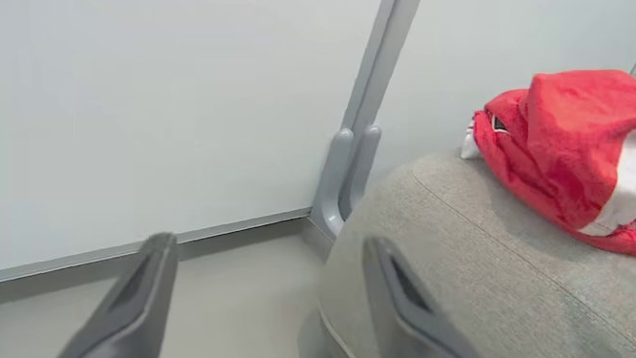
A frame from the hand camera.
### How far off is the spot at pixel 85,287 from whoever took this picture?
roughly 637 mm

### Is the camera closer to the spot at pixel 495,160 than to the spot at pixel 26,311?
yep

### camera to the spot at pixel 634,326 distance pls
roughly 362 mm

### Please compute the straight-line distance between the spot at pixel 378,82 and the spot at pixel 85,287.
roughly 561 mm

### In this image, which is closer: the spot at pixel 378,82 or the spot at pixel 631,165?
the spot at pixel 631,165

### Checking: how far is the spot at pixel 634,326 from the spot at pixel 605,45?
roughly 1052 mm

### Could you estimate how far the spot at pixel 605,45 is from the camera?
roughly 1213 mm

### Could you work out the distance between the spot at pixel 631,165 and the spot at pixel 26,311?
roughly 688 mm

